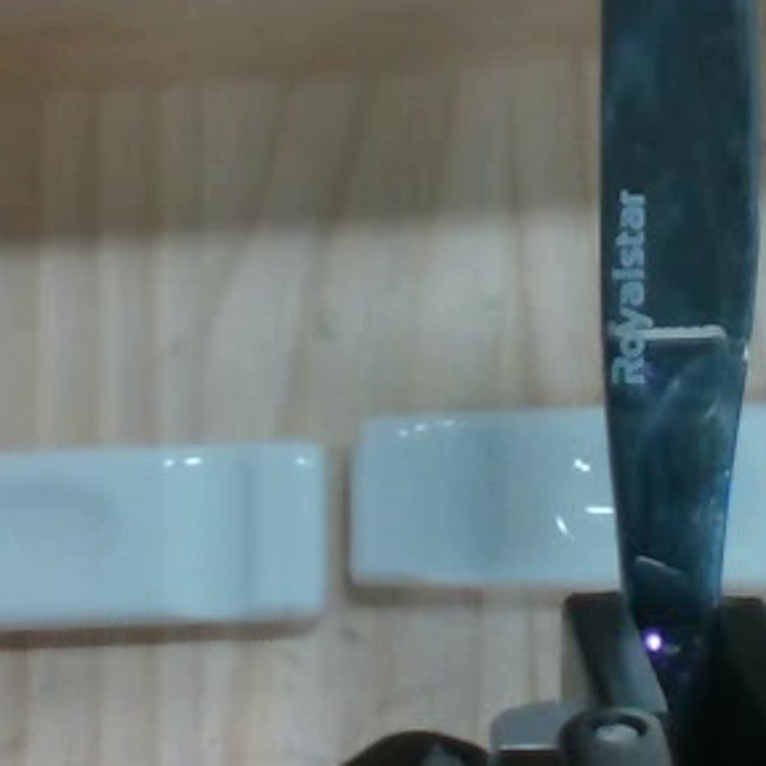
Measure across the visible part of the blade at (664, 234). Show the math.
Actual size ≈ 1.7 cm
Edge pixels: (605, 234), (756, 234)
Apparent size = 756 - 605 = 151 px
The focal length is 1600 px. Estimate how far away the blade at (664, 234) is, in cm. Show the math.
Depth = focal length × actual size / apparent size = 1600 × 1.7 / 151 = 18.0 cm
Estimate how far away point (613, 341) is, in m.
0.181
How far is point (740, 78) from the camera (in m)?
0.176
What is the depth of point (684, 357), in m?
0.179
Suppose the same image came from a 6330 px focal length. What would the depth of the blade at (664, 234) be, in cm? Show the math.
Depth = focal length × actual size / apparent size = 6330 × 1.7 / 151 = 71.3 cm
